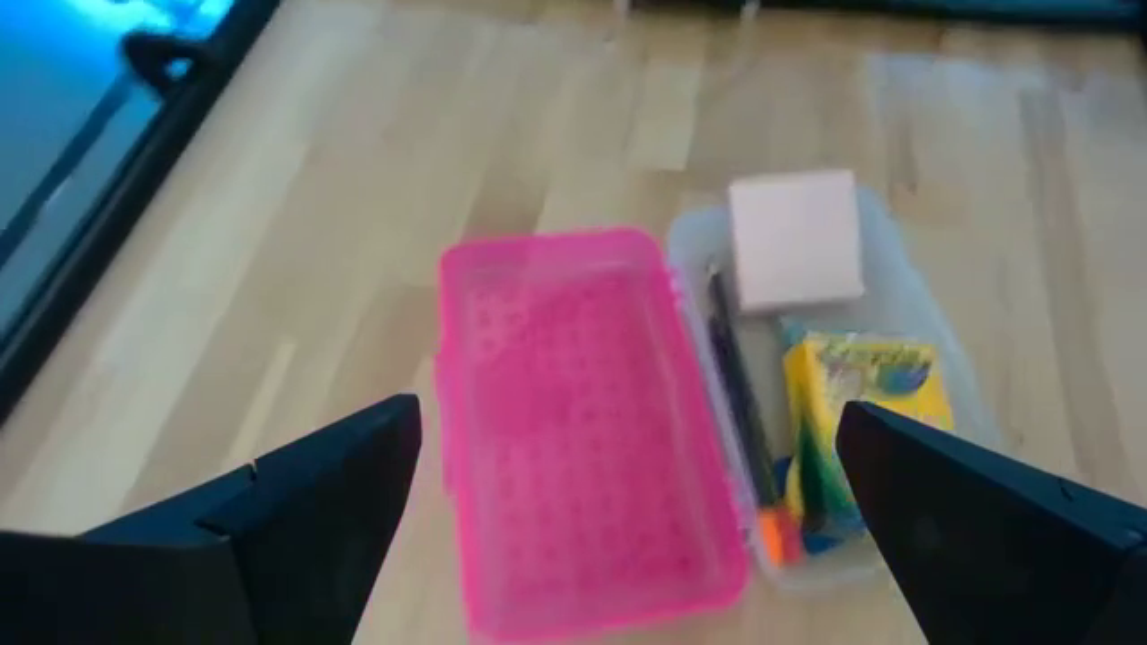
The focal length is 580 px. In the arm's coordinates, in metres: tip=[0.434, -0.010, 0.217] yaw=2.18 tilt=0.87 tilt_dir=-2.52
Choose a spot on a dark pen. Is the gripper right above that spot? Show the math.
Dark pen: at (739, 404)
Spot straight below the gripper: (609, 576)
Gap right in the image ≈ 0.072 m
Gap up in the image ≈ 0.084 m
Image right, in the arm's axes = (cos(yaw), sin(yaw)) = (cos(2.18), sin(2.18)) = (-0.572, 0.820)
Image up, in the arm's axes = (-sin(yaw), cos(yaw)) = (-0.820, -0.572)
Move = gap right × image right + gap up × image up = 0.072 × (-0.572, 0.820) + 0.084 × (-0.820, -0.572) = (-0.110, 0.011) m
Goal = tip + move = (0.434, -0.010) + (-0.110, 0.011) = (0.324, 0.001) m
Length of the move = √((-0.110)² + 0.011²) = 0.111 m
Lined up (within 0.02 m)? 0.111 ≥ 0.02, so no
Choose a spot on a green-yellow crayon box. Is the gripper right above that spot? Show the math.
Green-yellow crayon box: at (821, 389)
Spot straight below the gripper: (609, 576)
Gap right in the image ≈ 0.107 m
Gap up in the image ≈ 0.080 m
Image right, in the arm's axes = (cos(yaw), sin(yaw)) = (cos(2.18), sin(2.18)) = (-0.572, 0.820)
Image up, in the arm's axes = (-sin(yaw), cos(yaw)) = (-0.820, -0.572)
Move = gap right × image right + gap up × image up = 0.107 × (-0.572, 0.820) + 0.080 × (-0.820, -0.572) = (-0.127, 0.042) m
Goal = tip + move = (0.434, -0.010) + (-0.127, 0.042) = (0.307, 0.032) m
Length of the move = √((-0.127)² + 0.042²) = 0.134 m
Lined up (within 0.02 m)? 0.134 ≥ 0.02, so no
